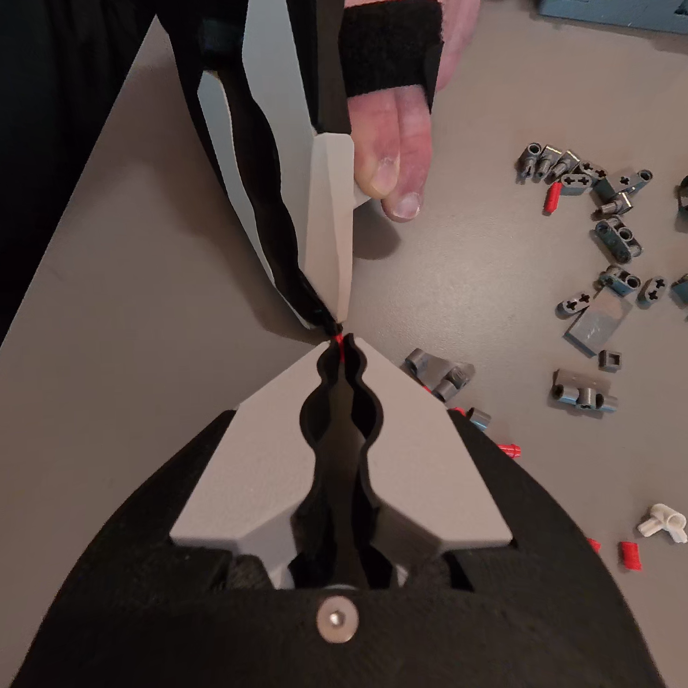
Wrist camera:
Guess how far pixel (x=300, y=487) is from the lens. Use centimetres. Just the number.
7
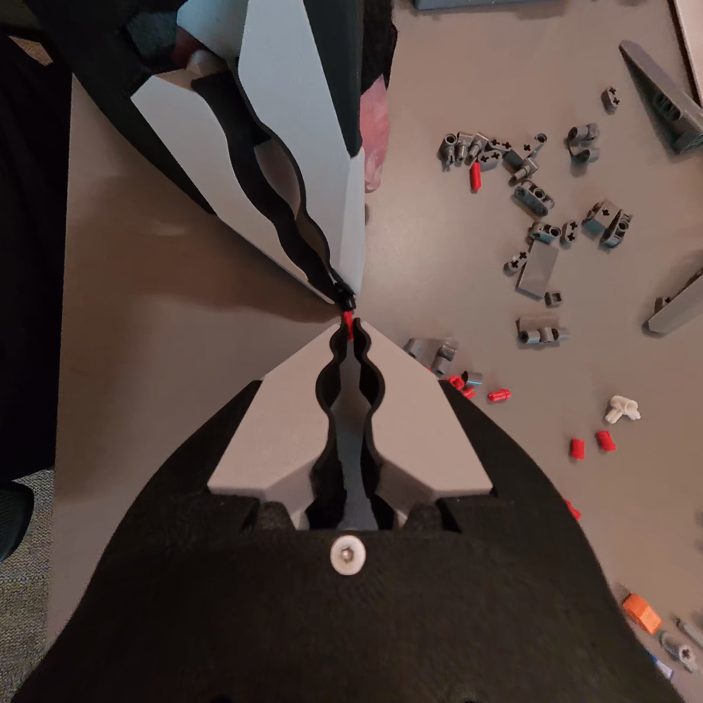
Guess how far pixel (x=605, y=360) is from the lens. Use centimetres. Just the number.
17
